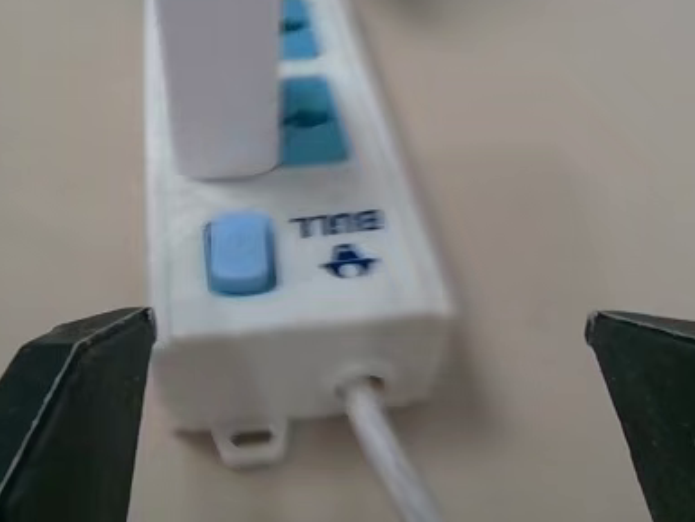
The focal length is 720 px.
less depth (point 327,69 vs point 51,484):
point 51,484
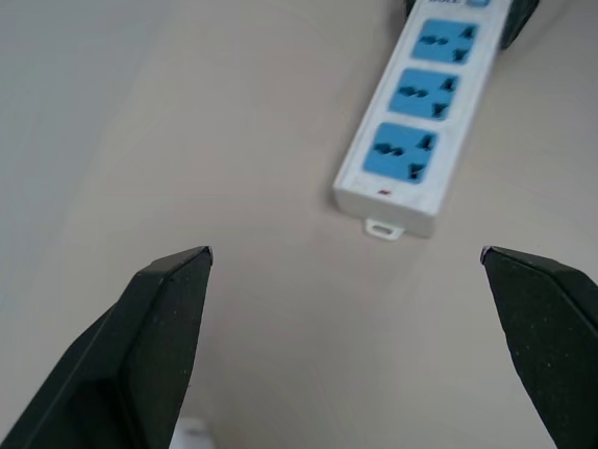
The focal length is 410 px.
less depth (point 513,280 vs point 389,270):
point 513,280
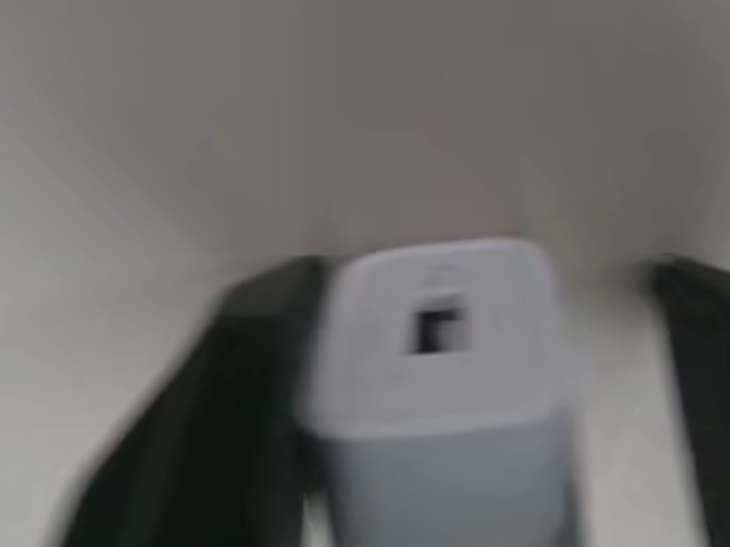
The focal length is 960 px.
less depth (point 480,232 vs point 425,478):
point 425,478
